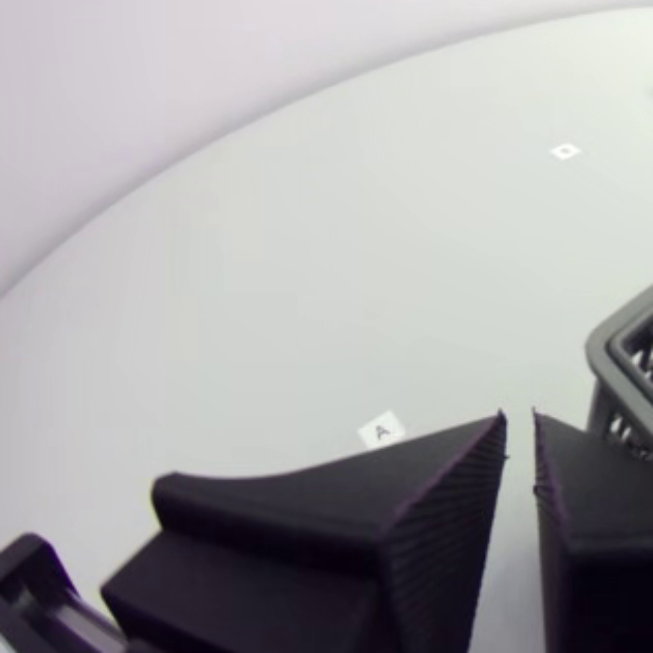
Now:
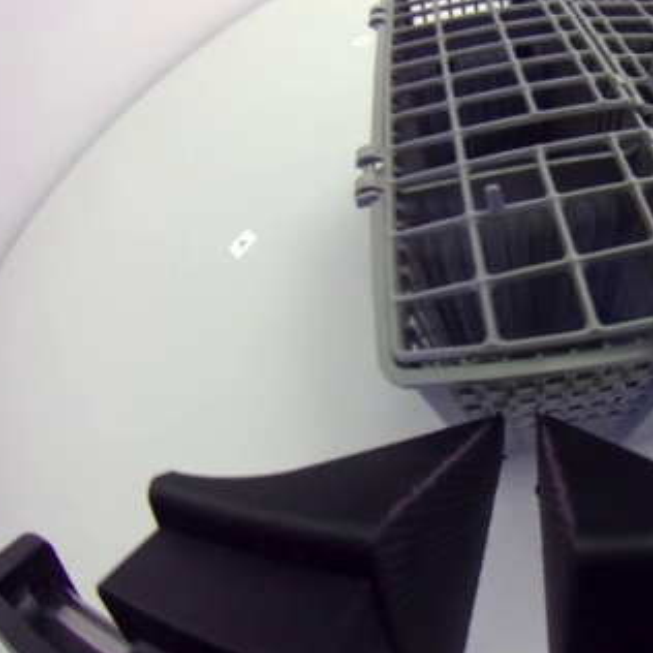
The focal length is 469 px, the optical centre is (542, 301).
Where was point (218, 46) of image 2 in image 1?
[370, 86]
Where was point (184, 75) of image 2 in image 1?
[323, 110]
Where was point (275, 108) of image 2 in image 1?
[445, 215]
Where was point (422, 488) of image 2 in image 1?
on the gripper
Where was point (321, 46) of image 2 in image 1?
[510, 139]
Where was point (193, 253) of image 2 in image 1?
[299, 408]
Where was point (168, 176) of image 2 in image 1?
[277, 256]
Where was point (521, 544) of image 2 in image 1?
out of view
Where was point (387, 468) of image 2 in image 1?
on the gripper
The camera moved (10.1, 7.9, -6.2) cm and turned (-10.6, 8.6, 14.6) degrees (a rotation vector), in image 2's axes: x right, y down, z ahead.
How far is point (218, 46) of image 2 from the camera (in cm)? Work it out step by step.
Same point in image 1: (370, 86)
Lens distortion: too large to triangulate
Depth by eye ≈ 39.4 cm
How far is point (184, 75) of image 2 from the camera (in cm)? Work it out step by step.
Same point in image 1: (323, 110)
Lens distortion: too large to triangulate
Depth by eye ≈ 36.9 cm
